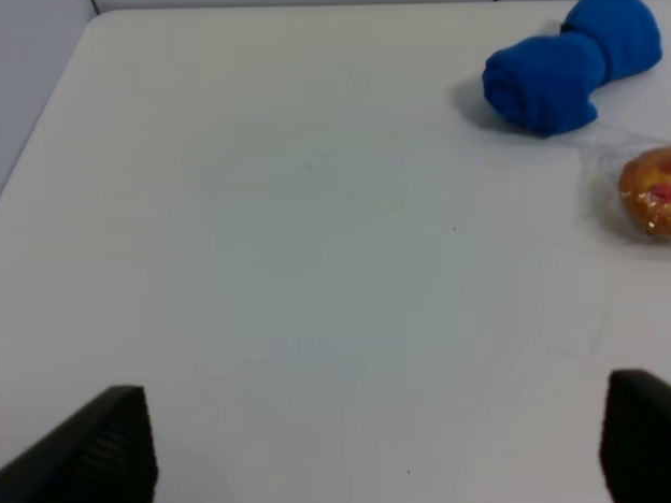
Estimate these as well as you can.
Prompt: which one is more distant the spot at 151,45 or the spot at 269,393
Response: spot at 151,45

Prompt: Give the depth of the spot at 255,314 relative to the camera. Give it in meters.
Response: 0.423

Prompt: How far back from the lens is the spot at 420,485? Give it in meters.
Response: 0.351

Prompt: Calculate the distance from the spot at 560,245 to the spot at 39,51. Give it in meters.
Response: 0.448

Prompt: Estimate the real-world distance between the spot at 208,469 and the spot at 255,314. Give it in meters.
Response: 0.102

Prompt: Work out which of the spot at 560,245 and the spot at 208,469 is closer to the camera.
Response: spot at 208,469

Prompt: How far back from the lens is the spot at 39,51? Give it in meters.
Response: 0.555

